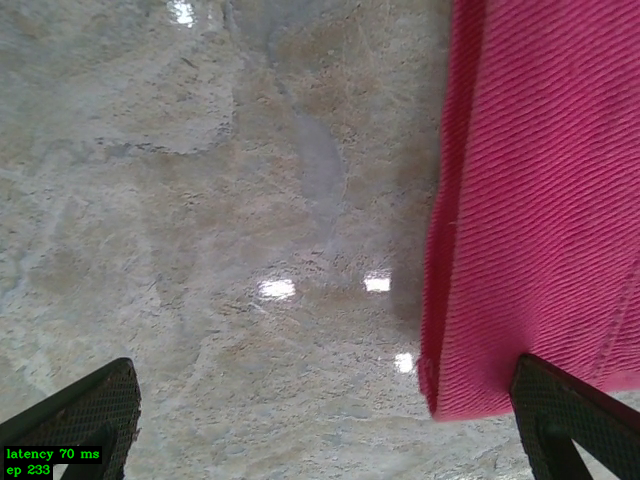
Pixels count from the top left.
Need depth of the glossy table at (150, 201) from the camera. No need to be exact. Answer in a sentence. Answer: The distance between the lens and the glossy table at (150, 201) is 9 cm.
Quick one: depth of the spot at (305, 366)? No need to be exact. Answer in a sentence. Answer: The camera is separated from the spot at (305, 366) by 12 cm.
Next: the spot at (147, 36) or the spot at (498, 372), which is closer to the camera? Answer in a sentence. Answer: Measured from the camera, the closer of the spot at (147, 36) and the spot at (498, 372) is the spot at (147, 36).
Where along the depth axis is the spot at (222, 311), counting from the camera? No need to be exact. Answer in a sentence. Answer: The estimated depth of the spot at (222, 311) from the camera is 11 cm.
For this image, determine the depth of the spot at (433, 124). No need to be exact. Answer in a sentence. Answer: The spot at (433, 124) has a depth from the camera of 9 cm.
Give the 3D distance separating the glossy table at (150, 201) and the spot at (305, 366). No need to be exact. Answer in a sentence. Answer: Going straight from the glossy table at (150, 201) to the spot at (305, 366) covers 7 cm.
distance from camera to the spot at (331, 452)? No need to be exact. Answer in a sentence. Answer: The distance between the lens and the spot at (331, 452) is 15 cm.
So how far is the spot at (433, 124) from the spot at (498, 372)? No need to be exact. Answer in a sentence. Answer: The Euclidean distance from the spot at (433, 124) to the spot at (498, 372) measures 6 cm.
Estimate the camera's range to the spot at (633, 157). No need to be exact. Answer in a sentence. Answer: In camera coordinates, the spot at (633, 157) has a depth of 8 cm.
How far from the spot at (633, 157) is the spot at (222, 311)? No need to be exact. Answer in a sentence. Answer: The 3D distance between the spot at (222, 311) and the spot at (633, 157) comes to 11 cm.
